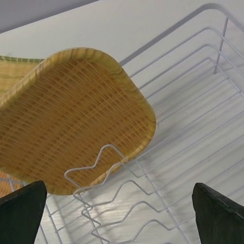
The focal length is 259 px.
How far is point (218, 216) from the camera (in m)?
0.11
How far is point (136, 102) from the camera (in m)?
0.32
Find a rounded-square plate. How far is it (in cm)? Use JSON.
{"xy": [63, 118], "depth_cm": 30.6}
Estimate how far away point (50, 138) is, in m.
0.32
